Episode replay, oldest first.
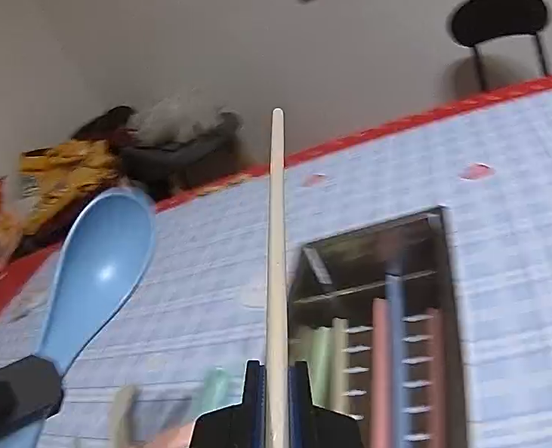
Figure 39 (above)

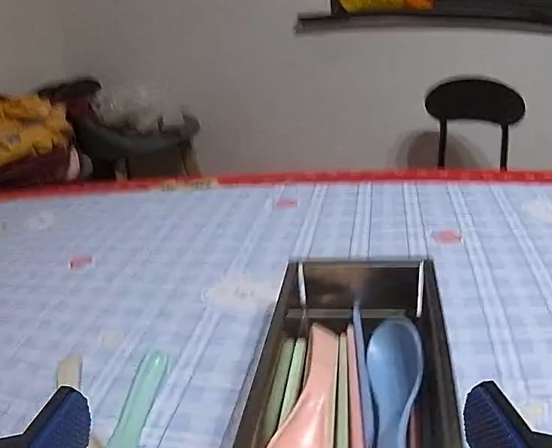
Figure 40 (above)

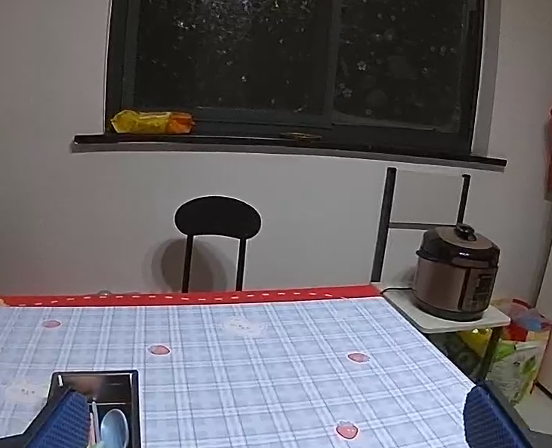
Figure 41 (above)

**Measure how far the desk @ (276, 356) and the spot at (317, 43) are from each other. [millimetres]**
1263

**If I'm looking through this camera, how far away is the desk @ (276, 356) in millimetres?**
604

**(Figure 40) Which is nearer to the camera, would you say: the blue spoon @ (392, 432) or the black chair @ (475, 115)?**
blue spoon

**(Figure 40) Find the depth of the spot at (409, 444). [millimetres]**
198

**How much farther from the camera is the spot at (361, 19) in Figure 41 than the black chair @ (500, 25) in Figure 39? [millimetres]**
696

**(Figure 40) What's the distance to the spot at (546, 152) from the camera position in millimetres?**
1175

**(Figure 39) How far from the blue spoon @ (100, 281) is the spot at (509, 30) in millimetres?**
1018

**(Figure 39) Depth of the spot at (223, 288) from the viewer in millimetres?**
381

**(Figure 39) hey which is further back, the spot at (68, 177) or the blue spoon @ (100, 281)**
spot at (68, 177)

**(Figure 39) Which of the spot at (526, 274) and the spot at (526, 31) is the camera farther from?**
spot at (526, 31)

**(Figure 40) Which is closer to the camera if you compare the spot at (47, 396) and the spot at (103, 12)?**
spot at (47, 396)

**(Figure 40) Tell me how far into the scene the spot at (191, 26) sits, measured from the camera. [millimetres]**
1225

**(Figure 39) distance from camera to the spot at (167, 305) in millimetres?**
402

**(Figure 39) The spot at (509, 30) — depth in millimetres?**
874

